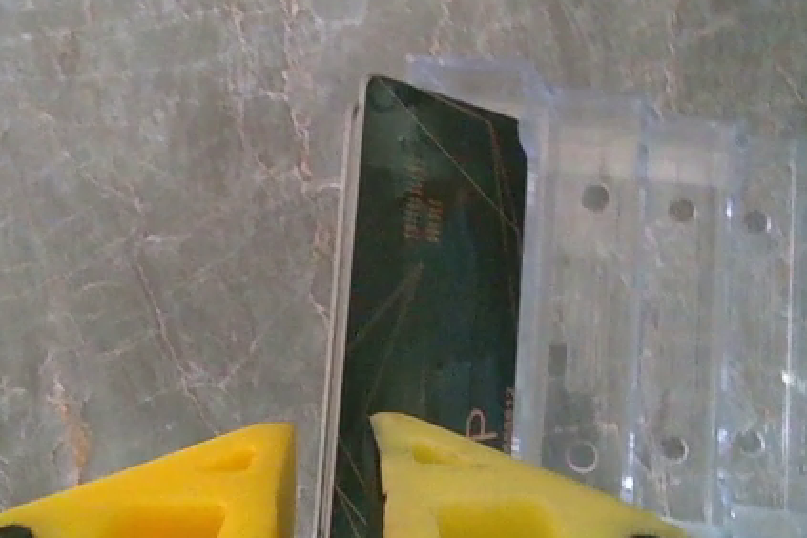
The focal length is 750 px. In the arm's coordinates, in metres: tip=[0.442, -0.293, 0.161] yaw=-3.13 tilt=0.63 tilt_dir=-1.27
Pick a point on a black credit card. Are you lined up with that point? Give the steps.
Black credit card: pixel (435, 292)
Where the gripper would land if lowered straight down: (361, 418)
Error right in the picture ≈ 0.012 m
Error up in the picture ≈ 0.020 m
Picture right, in the arm's axes = (cos(yaw), sin(yaw)) = (cos(-3.13), sin(-3.13)) = (-1.000, -0.012)
Picture up, in the arm's axes = (-sin(yaw), cos(yaw)) = (0.012, -1.000)
Move = error right × picture right + error up × picture up = 0.012 × (-1.000, -0.012) + 0.020 × (0.012, -1.000) = (-0.012, -0.020) m
Target = tip + move = (0.442, -0.293) + (-0.012, -0.020) = (0.430, -0.313) m
Length of the move = √((-0.012)² + (-0.020)²) = 0.023 m
Lined up (within 0.02 m)? 0.023 ≥ 0.02, so no
